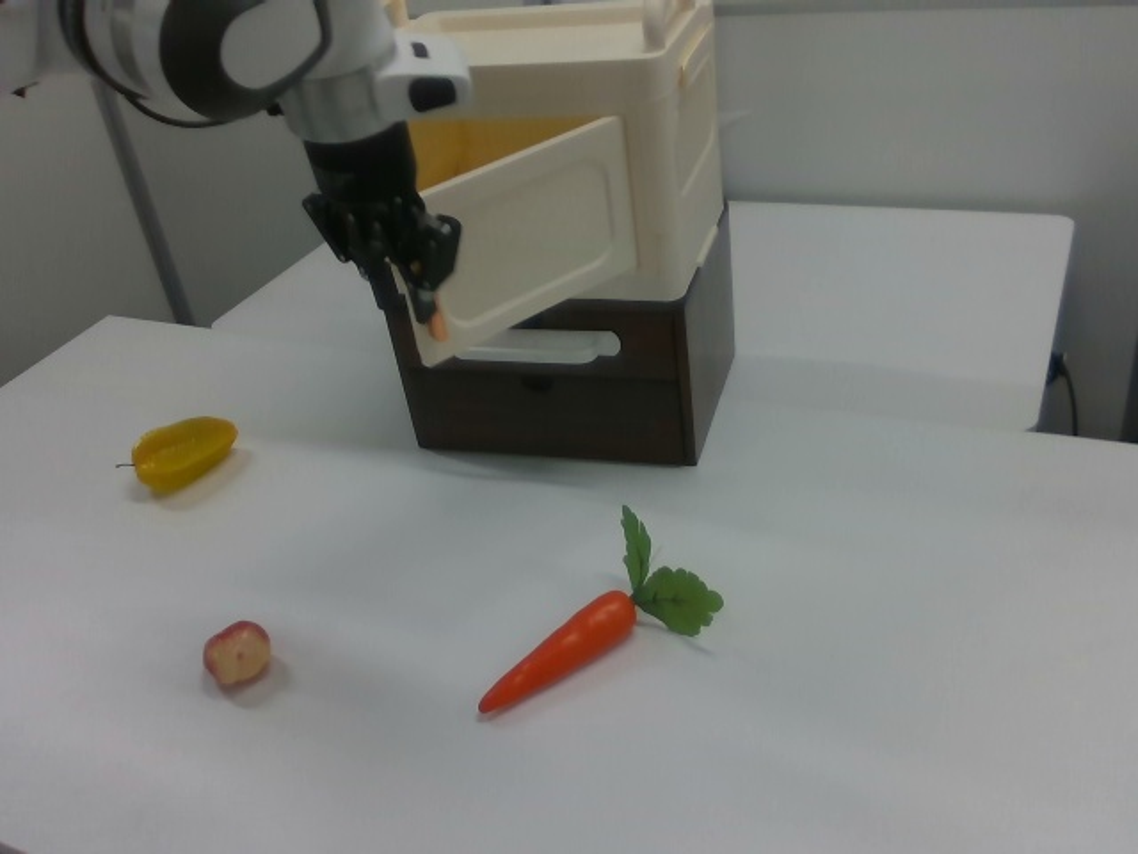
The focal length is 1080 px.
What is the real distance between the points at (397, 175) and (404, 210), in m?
0.029
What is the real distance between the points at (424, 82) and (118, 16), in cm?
19.5
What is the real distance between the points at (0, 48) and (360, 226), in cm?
26.9
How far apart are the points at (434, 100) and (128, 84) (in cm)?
19.5
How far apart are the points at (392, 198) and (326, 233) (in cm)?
10.4
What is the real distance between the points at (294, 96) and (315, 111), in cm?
1.7
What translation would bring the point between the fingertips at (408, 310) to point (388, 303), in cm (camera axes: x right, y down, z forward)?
-1.7, -0.6, 0.5
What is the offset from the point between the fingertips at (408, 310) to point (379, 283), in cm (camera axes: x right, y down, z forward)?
-2.1, -2.0, -1.3
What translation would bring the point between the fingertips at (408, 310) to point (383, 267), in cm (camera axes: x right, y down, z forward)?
-1.8, -3.3, -1.5
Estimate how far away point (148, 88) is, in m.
0.640
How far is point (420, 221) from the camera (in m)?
0.800
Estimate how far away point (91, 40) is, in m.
0.641
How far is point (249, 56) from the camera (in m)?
0.620
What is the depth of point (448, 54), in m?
0.750
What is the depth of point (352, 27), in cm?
68.9
